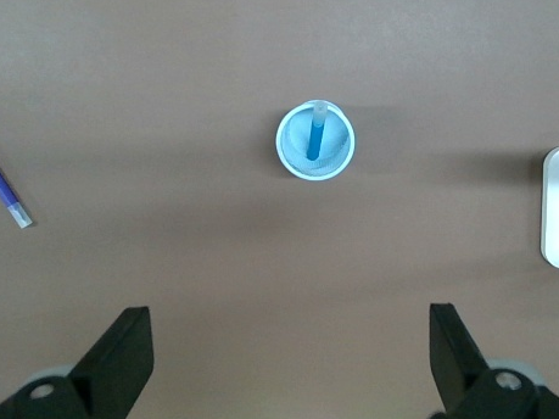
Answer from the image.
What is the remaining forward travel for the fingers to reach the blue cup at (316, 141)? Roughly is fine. 448 mm
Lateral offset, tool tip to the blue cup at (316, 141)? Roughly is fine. right by 8 mm
